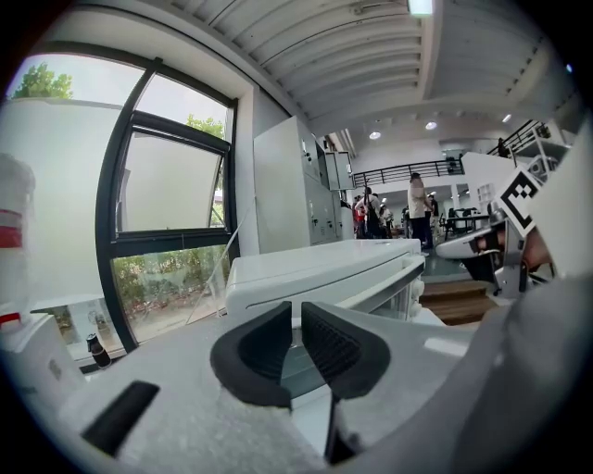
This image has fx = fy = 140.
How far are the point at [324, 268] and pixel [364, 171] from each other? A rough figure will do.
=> 737 cm
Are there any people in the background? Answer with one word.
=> Yes
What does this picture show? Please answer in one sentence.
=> It shows a gripper's view of a white box-like object near a window, in a large room with cabinets and people in the background.
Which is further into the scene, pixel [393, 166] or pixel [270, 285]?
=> pixel [393, 166]
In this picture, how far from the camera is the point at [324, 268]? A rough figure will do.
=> 18 cm
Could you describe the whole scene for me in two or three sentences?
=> A wide fisheye view shows a bright indoor space with a dark-framed window on the left, looking out on greenery and a pale wall. A white box-like object sits just beyond the black gripper fingers, with tall pale cabinets behind it. Farther back, several people stand in a large open room beneath a railed upper level and a white ribbed ceiling.
